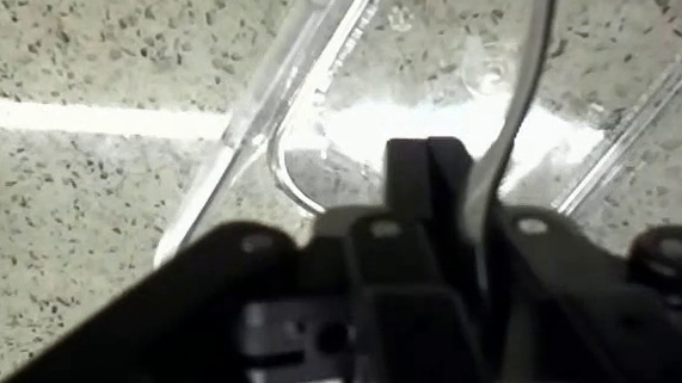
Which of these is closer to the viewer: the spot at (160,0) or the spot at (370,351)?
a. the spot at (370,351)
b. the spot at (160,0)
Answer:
a
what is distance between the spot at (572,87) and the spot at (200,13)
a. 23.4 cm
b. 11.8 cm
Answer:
b
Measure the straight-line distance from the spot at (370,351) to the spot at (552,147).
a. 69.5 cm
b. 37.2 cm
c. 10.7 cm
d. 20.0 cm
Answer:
d
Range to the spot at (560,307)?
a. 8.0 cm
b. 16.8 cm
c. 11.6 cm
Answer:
c
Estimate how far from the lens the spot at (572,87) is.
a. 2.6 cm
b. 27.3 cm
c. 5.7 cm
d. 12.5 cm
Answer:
b
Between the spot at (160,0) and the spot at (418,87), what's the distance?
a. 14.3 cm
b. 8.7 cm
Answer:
b
